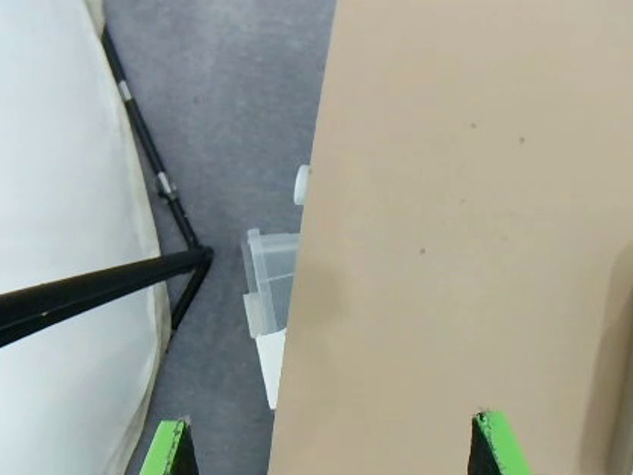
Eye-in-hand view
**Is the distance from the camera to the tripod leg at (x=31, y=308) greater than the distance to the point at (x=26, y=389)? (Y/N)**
N

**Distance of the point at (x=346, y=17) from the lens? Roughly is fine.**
about 33 cm

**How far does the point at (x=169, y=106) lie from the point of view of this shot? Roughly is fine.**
about 124 cm

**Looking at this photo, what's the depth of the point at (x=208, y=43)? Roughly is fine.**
about 123 cm

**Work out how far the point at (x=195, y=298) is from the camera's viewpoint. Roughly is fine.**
about 126 cm

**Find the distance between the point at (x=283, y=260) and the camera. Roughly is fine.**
about 108 cm

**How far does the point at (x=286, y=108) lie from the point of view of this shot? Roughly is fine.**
about 123 cm

